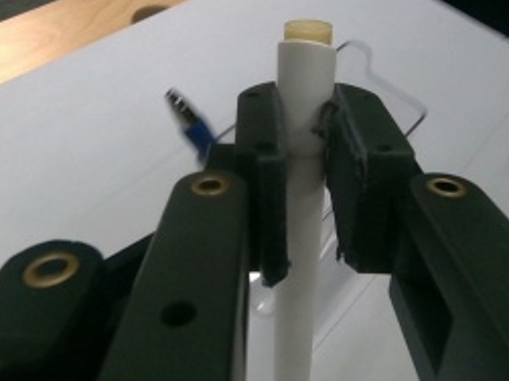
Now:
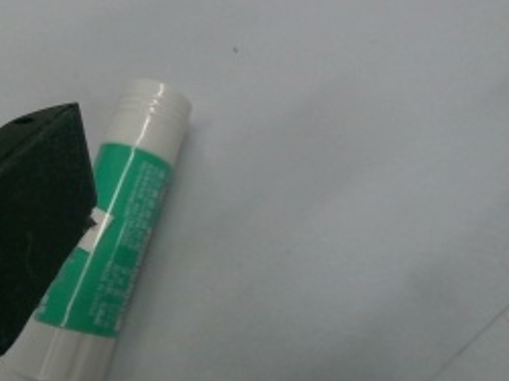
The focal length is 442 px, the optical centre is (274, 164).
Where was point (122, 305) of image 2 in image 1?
out of view
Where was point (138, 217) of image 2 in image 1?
out of view
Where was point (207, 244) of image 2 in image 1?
out of view
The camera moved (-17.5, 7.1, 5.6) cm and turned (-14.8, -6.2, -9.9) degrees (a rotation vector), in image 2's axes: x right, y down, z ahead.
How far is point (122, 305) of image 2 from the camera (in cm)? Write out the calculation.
Same point in image 1: out of view, so can't triangulate
Depth ≈ 13.7 cm
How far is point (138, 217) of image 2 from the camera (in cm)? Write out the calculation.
Same point in image 1: out of view, so can't triangulate
Depth ≈ 14.1 cm
